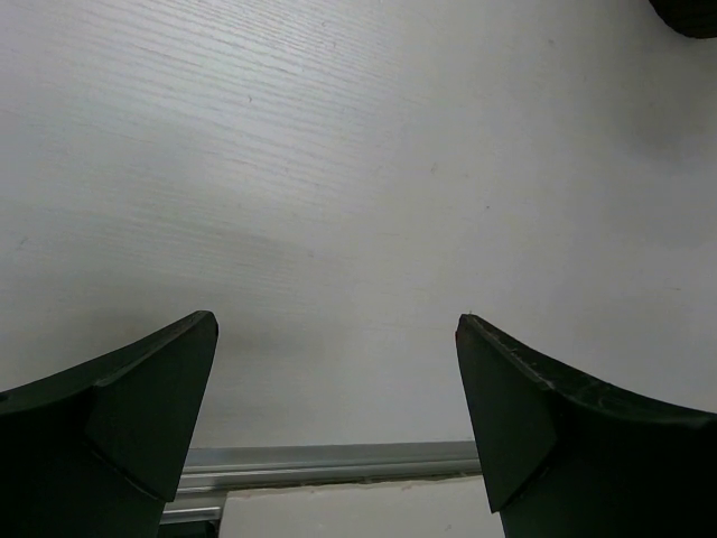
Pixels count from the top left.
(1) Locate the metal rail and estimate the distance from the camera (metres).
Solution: (337, 462), 0.320 metres
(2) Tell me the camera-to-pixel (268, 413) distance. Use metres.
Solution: Approximately 0.282 metres.
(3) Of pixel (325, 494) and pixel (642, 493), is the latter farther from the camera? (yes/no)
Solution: No.
